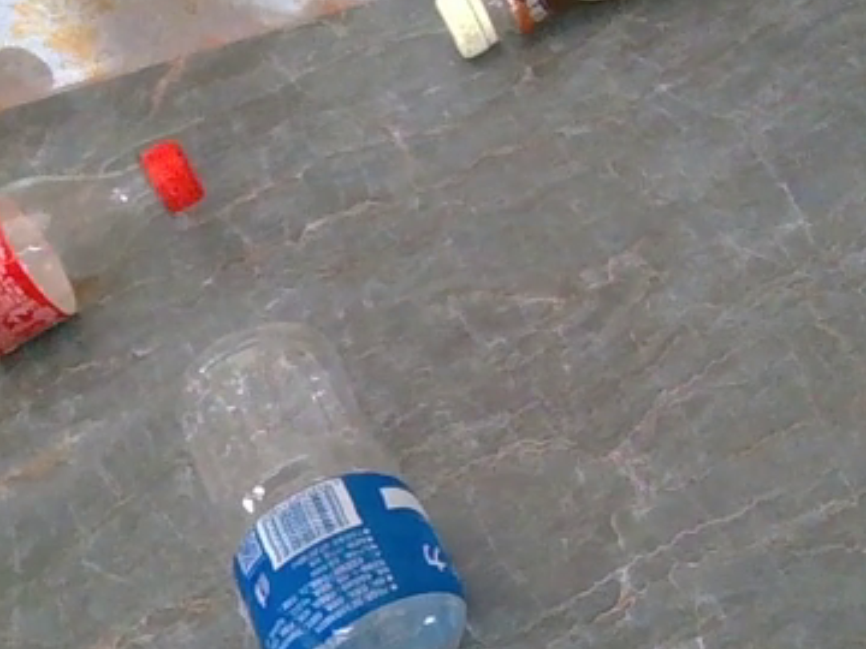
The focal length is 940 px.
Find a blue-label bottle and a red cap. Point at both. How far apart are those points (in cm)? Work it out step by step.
Blue-label bottle: pixel (345, 597), depth ≈ 26.6 cm
Red cap: pixel (176, 176), depth ≈ 41.2 cm
Difference across the image ≈ 17.9 cm
Depth difference = 41.2 - 26.6 = 14.6 cm
Total distance = √(difference across the image² + depth difference²) = √(17.9² + 14.6²) = 23.1 cm
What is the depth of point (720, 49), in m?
0.41
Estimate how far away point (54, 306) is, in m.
0.41
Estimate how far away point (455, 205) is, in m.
0.41
